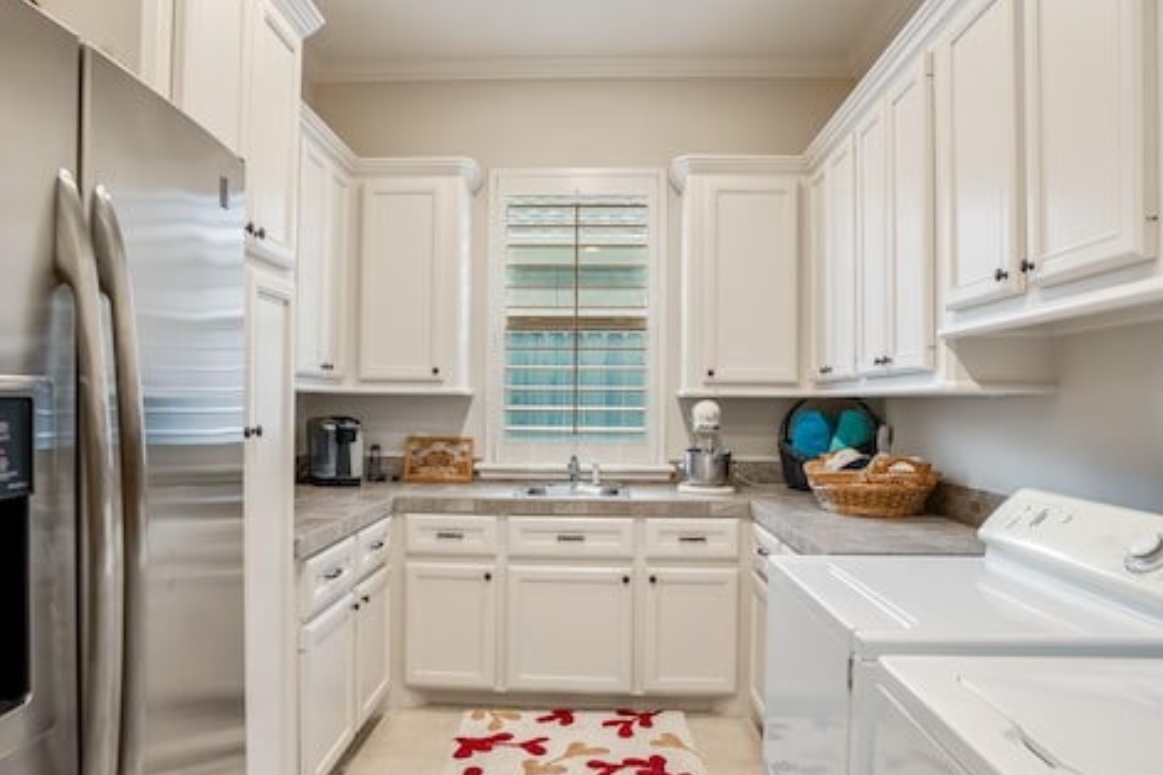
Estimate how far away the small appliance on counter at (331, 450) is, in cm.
314.8
